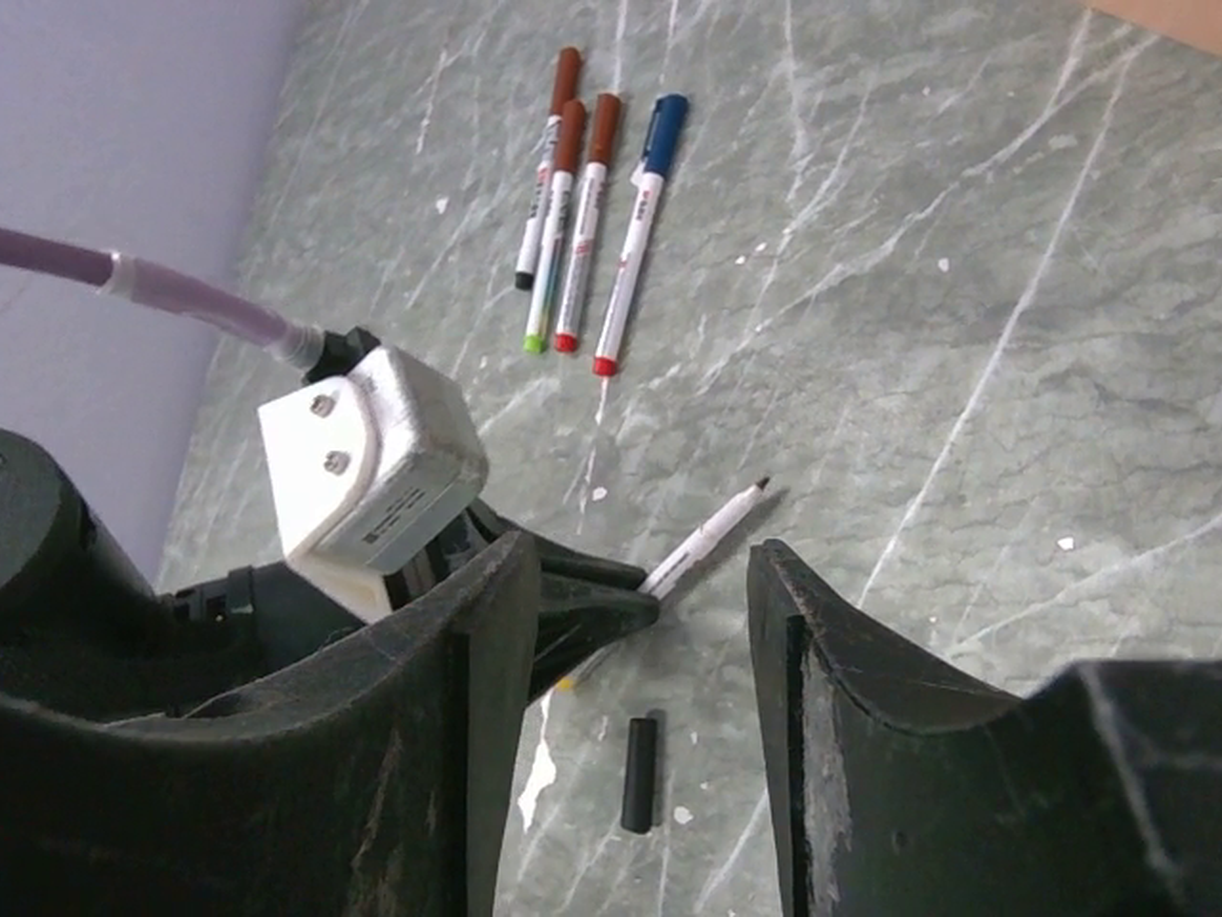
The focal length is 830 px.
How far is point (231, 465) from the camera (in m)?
0.651
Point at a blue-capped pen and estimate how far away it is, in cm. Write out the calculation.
Pixel: (669, 113)
Opposite edges: (598, 375), (674, 95)
Apparent size = √((674 − 598)² + (375 − 95)²) = 290 px
Actual size ≈ 14.1 cm
Distance from the camera = focal length × actual size ÷ apparent size = 830 × 14.1 ÷ 290 = 40.4 cm
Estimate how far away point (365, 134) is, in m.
0.627
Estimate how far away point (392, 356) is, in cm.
20.3
